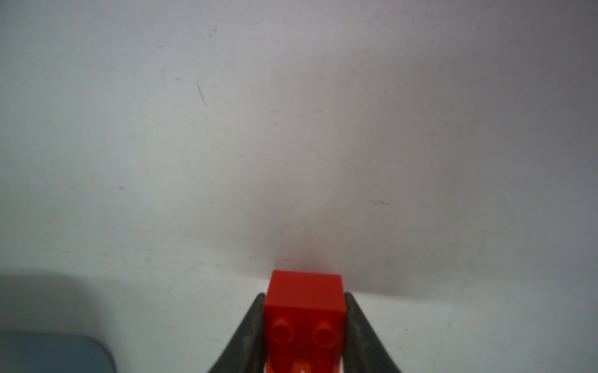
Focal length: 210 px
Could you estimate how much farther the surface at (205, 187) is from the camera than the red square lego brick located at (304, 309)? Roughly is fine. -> 28 millimeters behind.
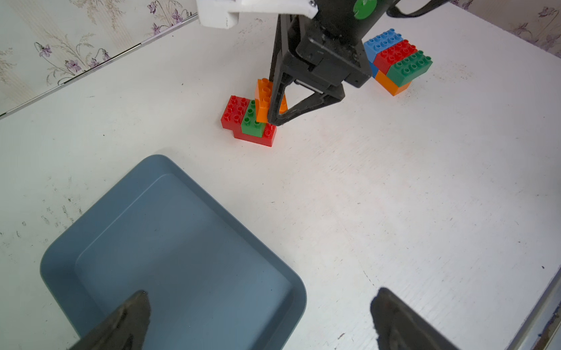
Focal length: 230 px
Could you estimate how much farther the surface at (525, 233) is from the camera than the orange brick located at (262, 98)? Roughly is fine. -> 78 millimeters behind.
